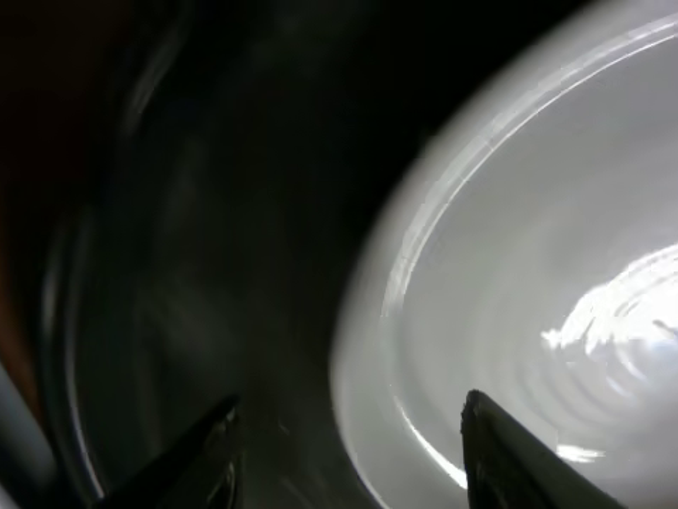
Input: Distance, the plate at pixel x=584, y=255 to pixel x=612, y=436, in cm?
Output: roughly 6.9 centimetres
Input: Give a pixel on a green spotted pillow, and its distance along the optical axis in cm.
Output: This photo doesn't show any green spotted pillow.
